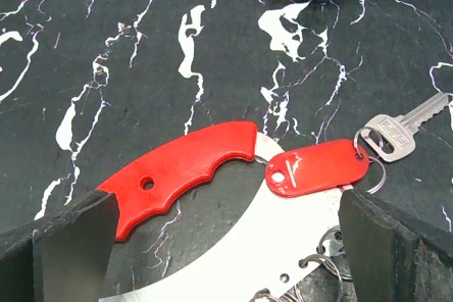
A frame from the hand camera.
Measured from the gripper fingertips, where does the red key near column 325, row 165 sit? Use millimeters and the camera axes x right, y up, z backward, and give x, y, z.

49, 8, -37

